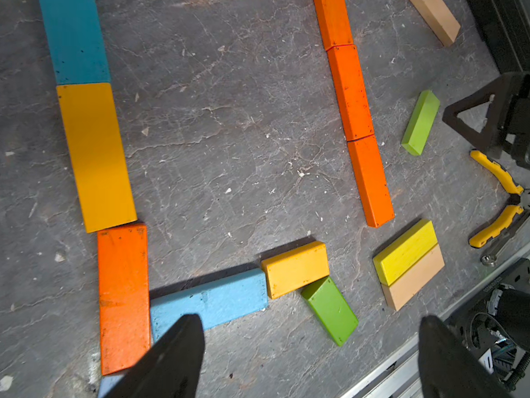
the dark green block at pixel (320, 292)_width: 3 cm
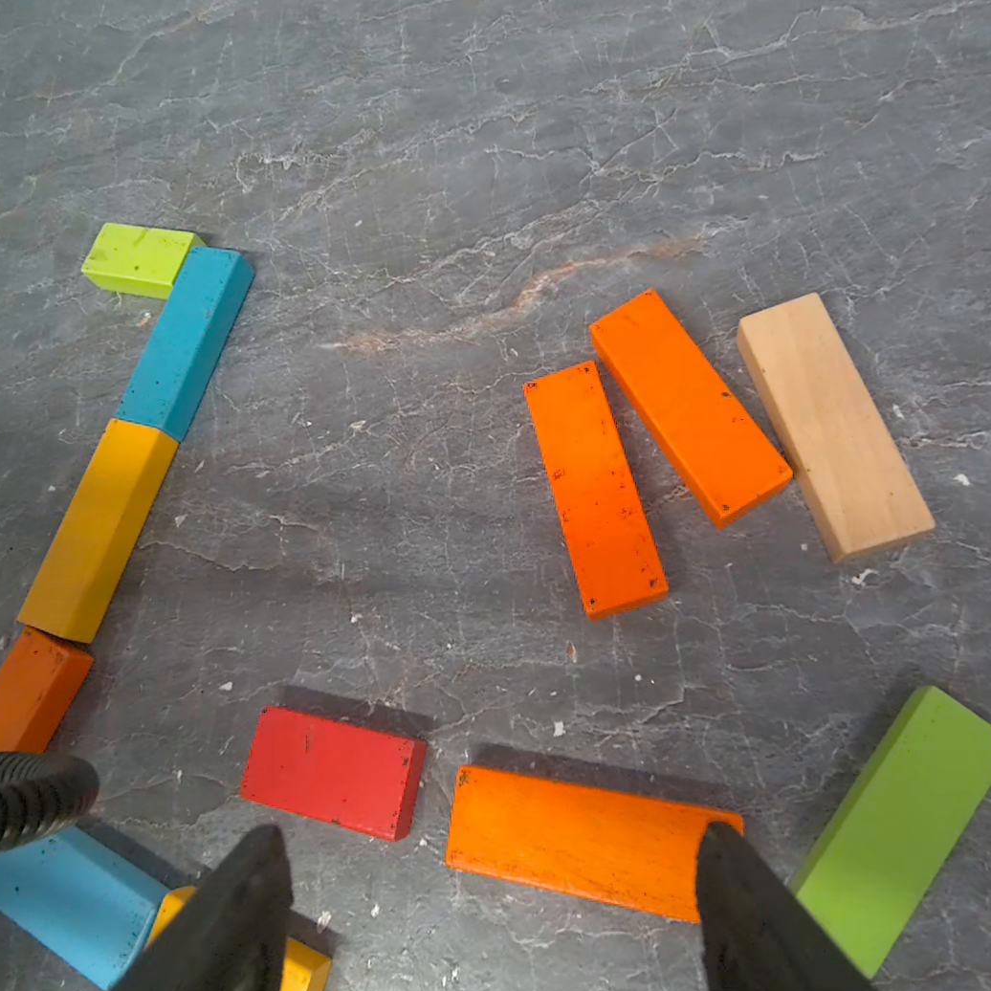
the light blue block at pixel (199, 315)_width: 3 cm
